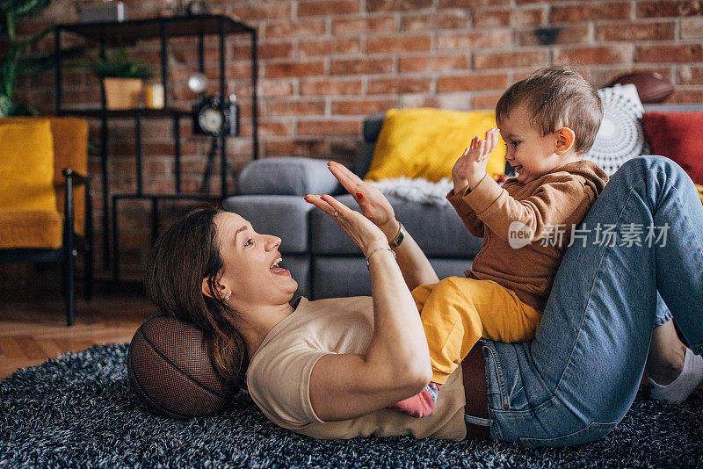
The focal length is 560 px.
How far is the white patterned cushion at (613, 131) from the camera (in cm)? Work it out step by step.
Edge pixels: (628, 84), (610, 176)
Actual span ≈ 35.7 cm
Apparent span = √((628 − 610)² + (176 − 84)²) = 94 px
Distance = focal length × actual span / apparent span = 560 × 35.7 / 94 = 212.7 cm
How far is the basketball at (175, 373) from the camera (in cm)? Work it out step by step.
Edge pixels: (150, 317), (215, 414)
Actual span ≈ 23.2 cm
Apparent span = √((215 − 150)² + (414 − 317)²) = 117 px
Distance = focal length × actual span / apparent span = 560 × 23.2 / 117 = 111.0 cm
